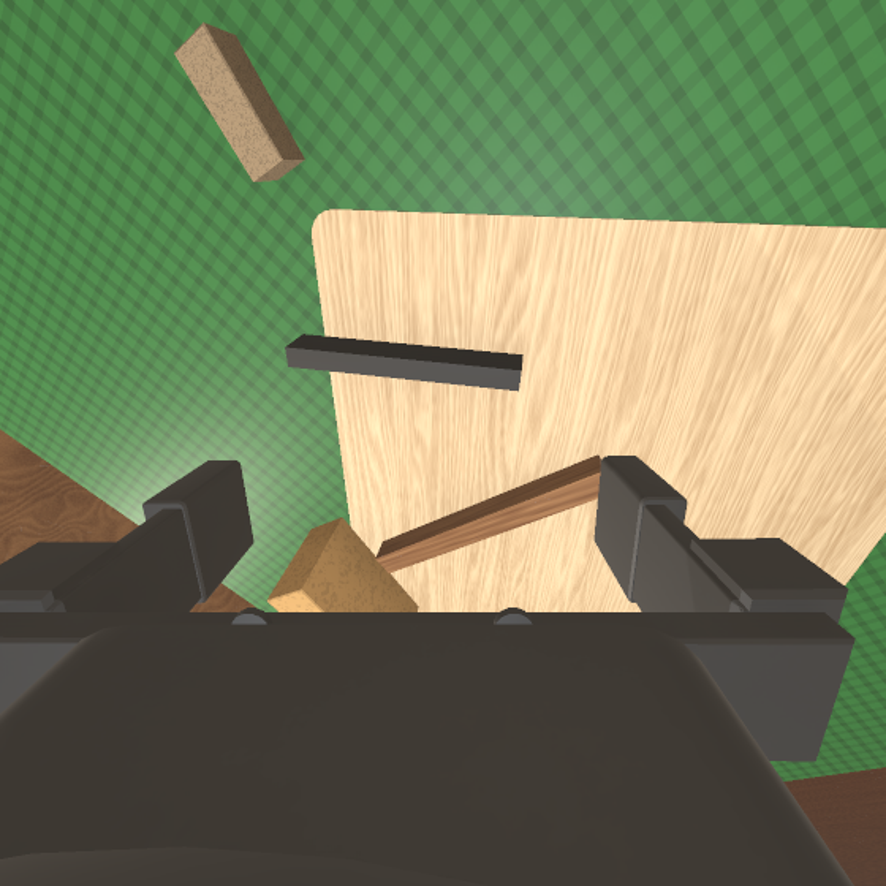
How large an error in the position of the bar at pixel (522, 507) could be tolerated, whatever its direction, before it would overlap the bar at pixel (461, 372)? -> 3 in
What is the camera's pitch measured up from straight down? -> 34°
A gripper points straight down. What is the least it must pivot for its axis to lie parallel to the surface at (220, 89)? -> 90°
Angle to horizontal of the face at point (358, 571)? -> 90°
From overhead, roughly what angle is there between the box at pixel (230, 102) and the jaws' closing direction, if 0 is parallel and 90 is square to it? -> 64°
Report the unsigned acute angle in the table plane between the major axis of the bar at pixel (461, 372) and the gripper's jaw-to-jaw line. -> 3°
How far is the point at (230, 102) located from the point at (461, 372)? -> 6 in
